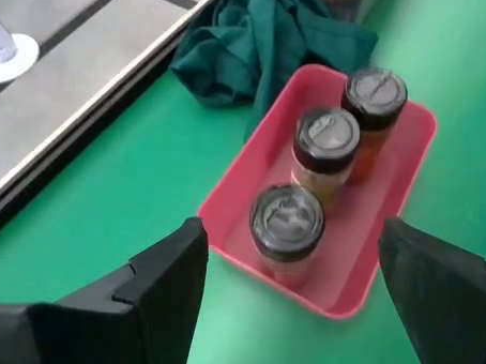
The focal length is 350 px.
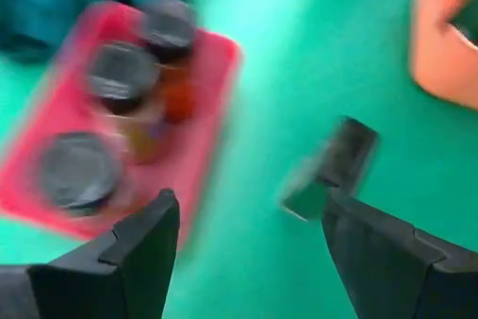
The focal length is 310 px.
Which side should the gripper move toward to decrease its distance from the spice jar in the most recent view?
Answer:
Left.
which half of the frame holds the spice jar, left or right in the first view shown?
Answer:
Right.
